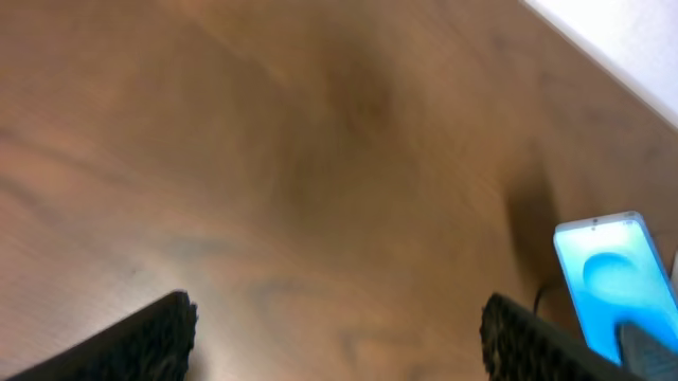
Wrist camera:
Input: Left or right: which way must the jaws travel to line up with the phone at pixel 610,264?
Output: right
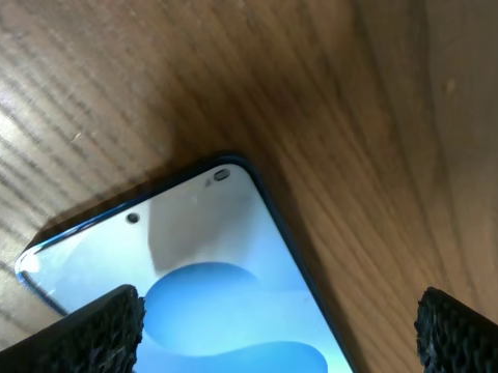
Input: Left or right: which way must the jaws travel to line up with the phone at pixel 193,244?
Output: left
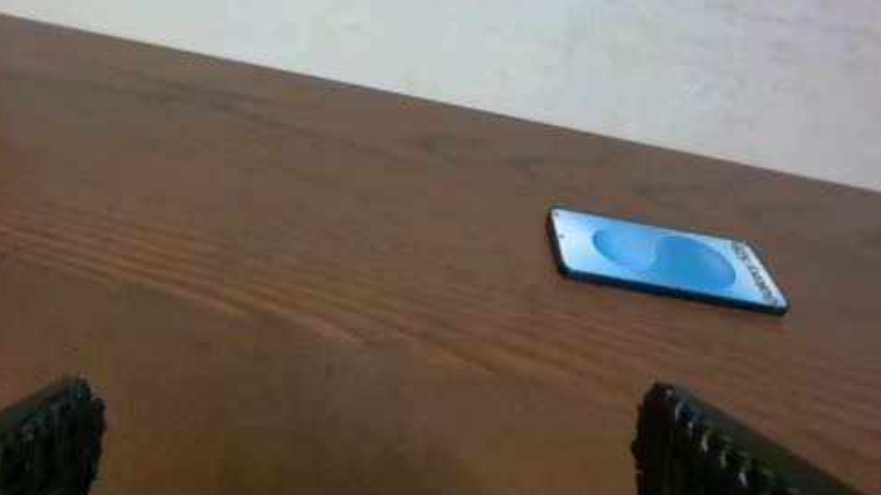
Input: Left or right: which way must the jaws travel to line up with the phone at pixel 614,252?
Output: right
